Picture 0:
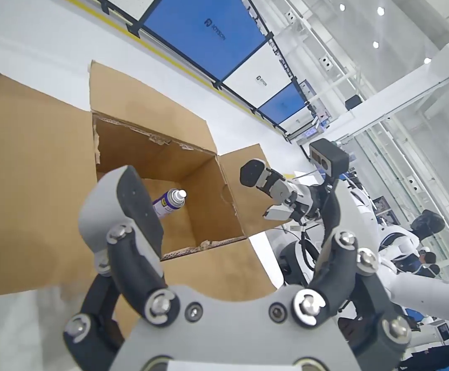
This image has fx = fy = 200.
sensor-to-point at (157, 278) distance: 0.07 meters.
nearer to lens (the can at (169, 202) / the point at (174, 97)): The can at (169, 202).
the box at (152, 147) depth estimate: 0.42 meters.
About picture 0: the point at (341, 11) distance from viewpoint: 4.87 meters.
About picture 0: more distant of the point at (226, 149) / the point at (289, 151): The point at (289, 151).
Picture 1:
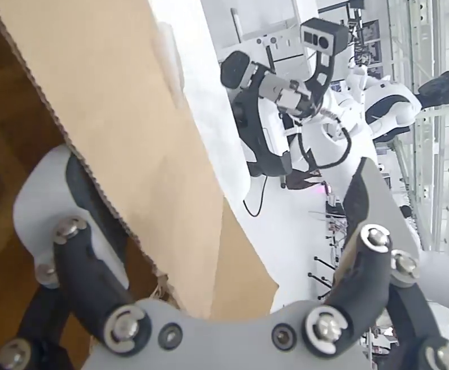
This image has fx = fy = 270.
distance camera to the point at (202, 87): 0.52 meters.
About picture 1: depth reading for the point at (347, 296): 0.07 meters.
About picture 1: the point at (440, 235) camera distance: 5.89 meters.
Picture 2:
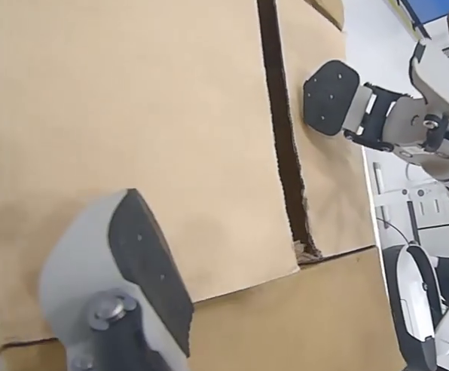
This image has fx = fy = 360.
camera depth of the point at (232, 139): 0.20 meters.
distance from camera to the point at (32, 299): 0.12 meters.
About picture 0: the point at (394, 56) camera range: 4.38 meters.
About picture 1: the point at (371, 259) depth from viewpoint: 0.08 meters.
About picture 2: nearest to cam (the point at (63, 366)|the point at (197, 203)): The point at (63, 366).
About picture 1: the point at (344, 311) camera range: 0.07 meters.
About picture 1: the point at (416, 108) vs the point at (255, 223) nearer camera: The point at (416, 108).
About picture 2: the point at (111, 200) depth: 0.11 meters.
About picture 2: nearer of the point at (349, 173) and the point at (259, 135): The point at (259, 135).
